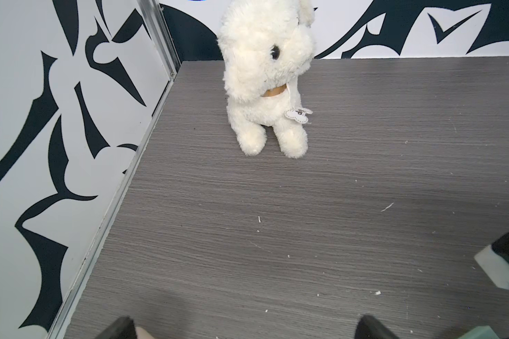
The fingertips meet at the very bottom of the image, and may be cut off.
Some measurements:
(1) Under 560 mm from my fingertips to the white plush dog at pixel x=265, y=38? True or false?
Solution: true
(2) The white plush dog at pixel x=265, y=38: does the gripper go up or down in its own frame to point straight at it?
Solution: up
